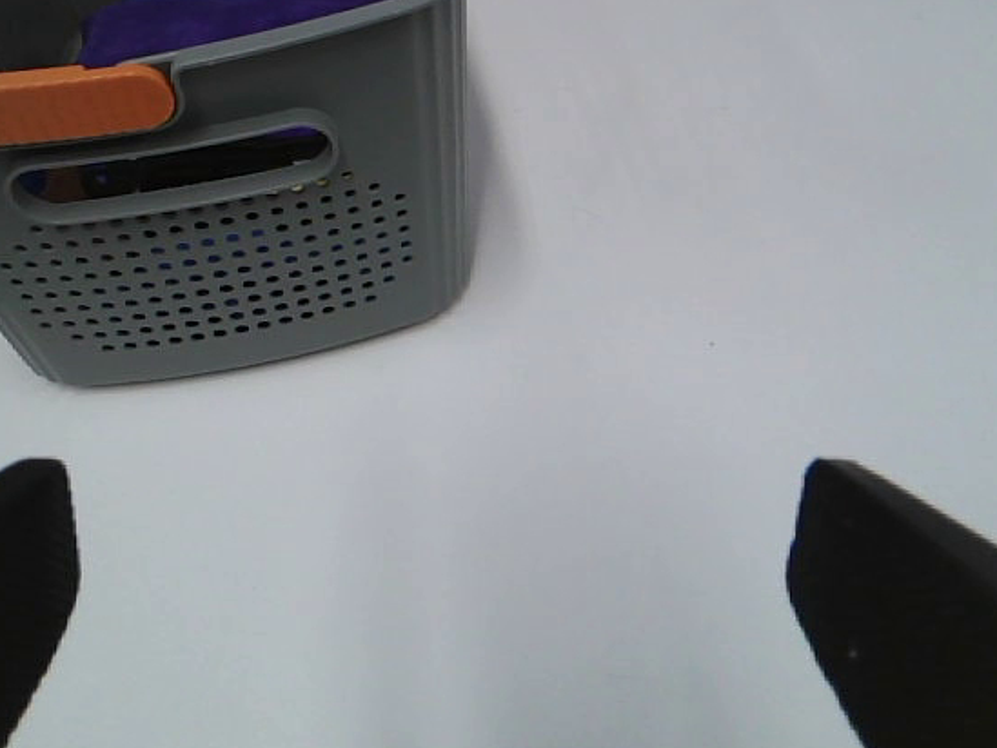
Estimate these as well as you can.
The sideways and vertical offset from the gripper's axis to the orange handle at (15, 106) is 0.13 m left and 0.02 m up.
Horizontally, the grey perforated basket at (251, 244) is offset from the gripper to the left.
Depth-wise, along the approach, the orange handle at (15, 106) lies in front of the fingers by 0.19 m.
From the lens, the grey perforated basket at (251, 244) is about 0.37 m away.
